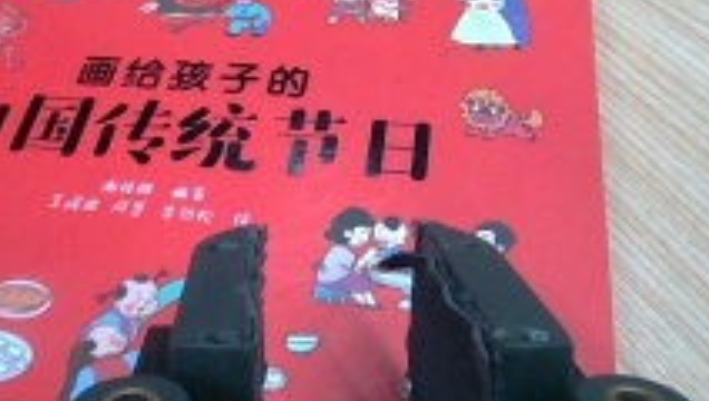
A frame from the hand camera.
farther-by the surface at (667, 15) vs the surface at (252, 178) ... 1.7 in
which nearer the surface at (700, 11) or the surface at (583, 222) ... the surface at (583, 222)
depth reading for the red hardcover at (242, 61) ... 6.6 in
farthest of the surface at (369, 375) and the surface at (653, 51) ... the surface at (653, 51)
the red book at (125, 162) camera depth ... 5.9 in
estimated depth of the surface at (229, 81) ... 6.4 in
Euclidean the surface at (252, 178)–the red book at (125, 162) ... 1.1 in
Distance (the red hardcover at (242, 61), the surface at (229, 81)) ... 0.3 in
